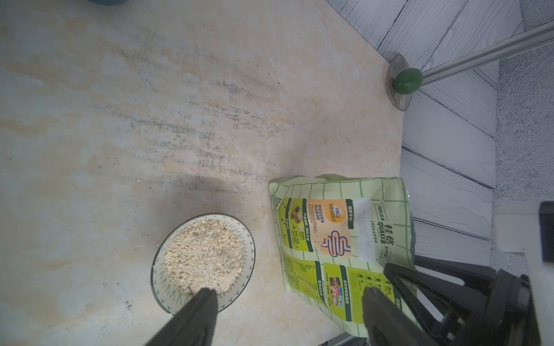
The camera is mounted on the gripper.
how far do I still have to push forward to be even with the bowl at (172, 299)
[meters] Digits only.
0.075
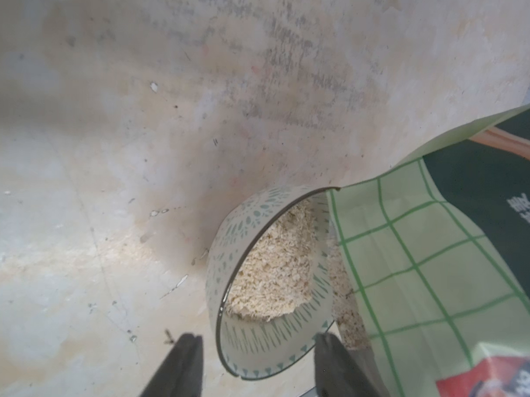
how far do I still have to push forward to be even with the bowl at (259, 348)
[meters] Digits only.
0.058
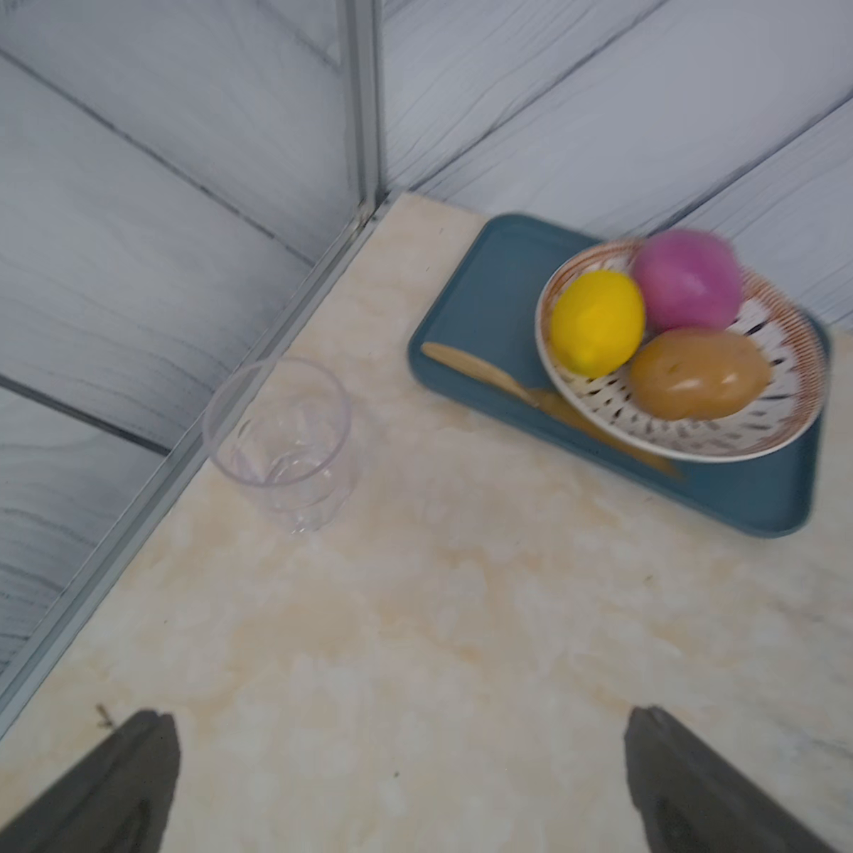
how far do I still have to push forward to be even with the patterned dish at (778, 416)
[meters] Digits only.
0.247
